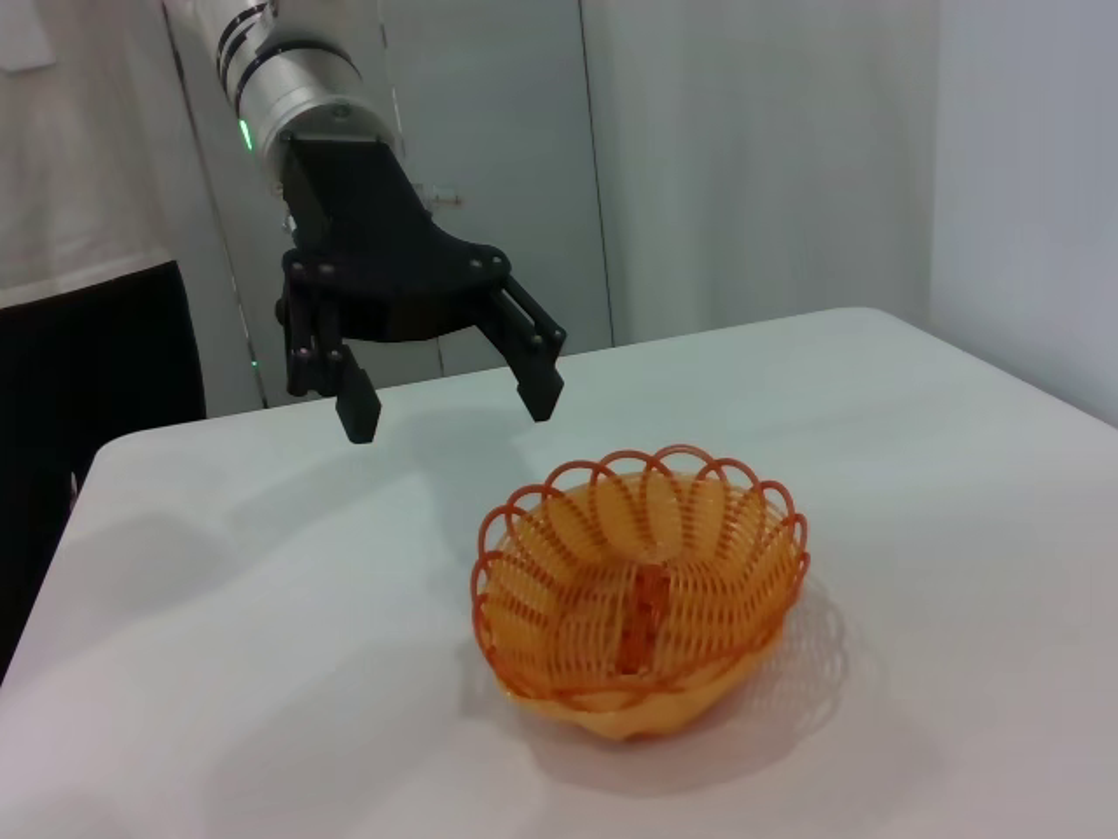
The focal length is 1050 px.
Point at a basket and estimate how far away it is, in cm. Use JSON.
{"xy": [634, 593], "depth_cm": 49.5}
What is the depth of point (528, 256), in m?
2.162
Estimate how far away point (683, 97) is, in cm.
163.2
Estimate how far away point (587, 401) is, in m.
0.751
